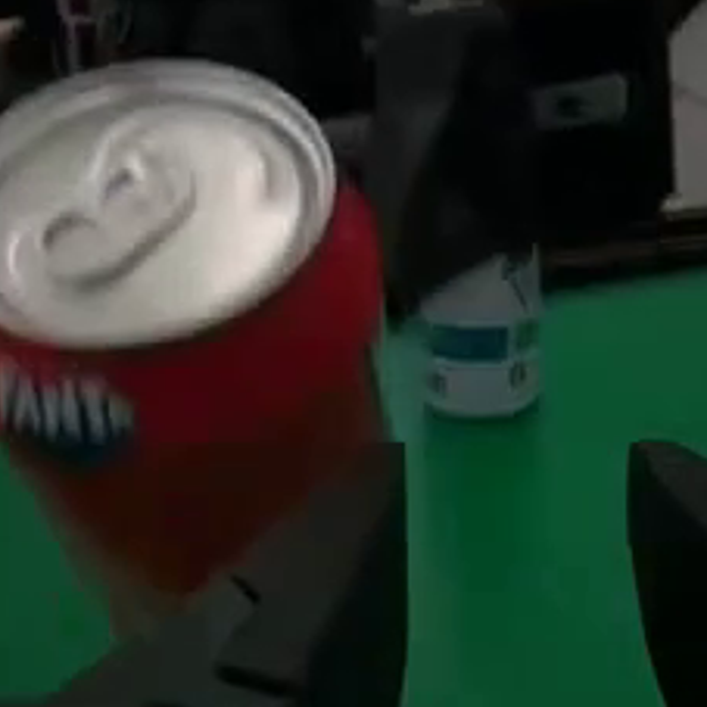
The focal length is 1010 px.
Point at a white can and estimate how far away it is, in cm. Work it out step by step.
Position in the image: (481, 316)
Edge pixels: (425, 333), (537, 333)
Span in pixels = 537 − 425 = 112 px
Real span ≈ 5.0 cm
Depth = focal length × real span / span in pixels = 1010 × 5.0 / 112 = 45.1 cm
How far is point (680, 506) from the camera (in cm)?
8.7
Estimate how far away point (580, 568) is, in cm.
36.1
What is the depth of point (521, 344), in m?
0.45
